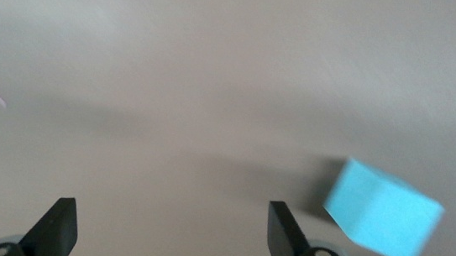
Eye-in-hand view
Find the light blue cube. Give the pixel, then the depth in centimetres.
(x=381, y=209), 27.8 cm

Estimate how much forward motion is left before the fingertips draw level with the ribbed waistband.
not in the image

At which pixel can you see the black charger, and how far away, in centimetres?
no black charger in this image

